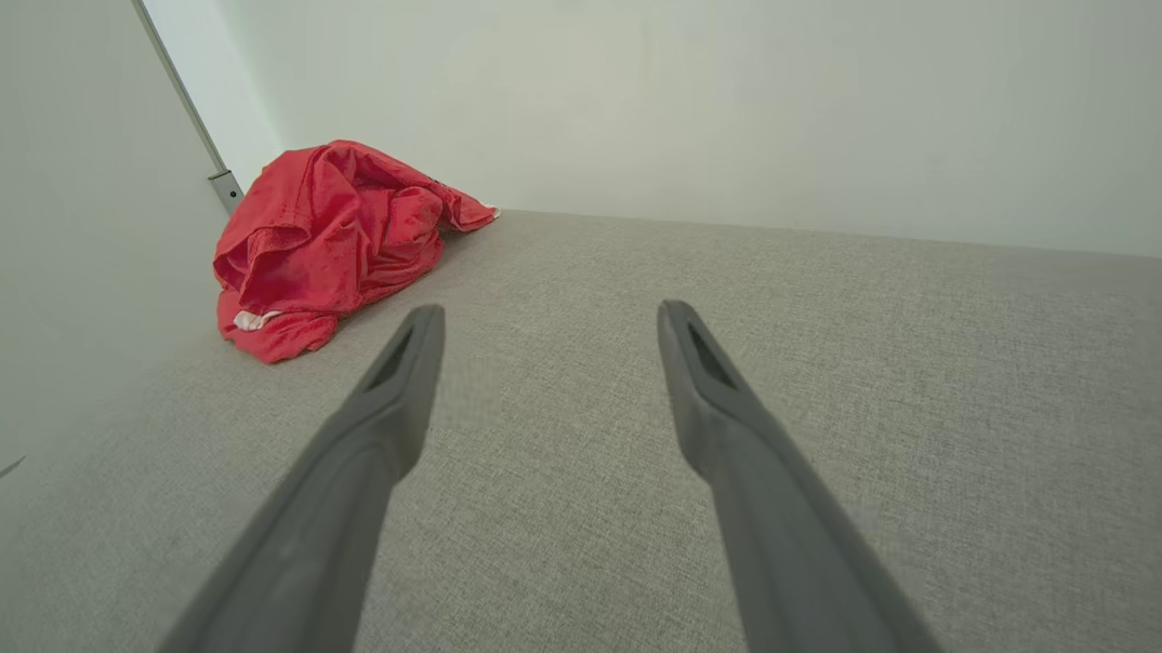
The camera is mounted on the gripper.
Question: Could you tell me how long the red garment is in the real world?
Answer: Approximately 202 millimeters.

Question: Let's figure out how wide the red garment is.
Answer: Approximately 123 millimeters.

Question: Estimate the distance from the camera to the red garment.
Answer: Approximately 373 millimeters.

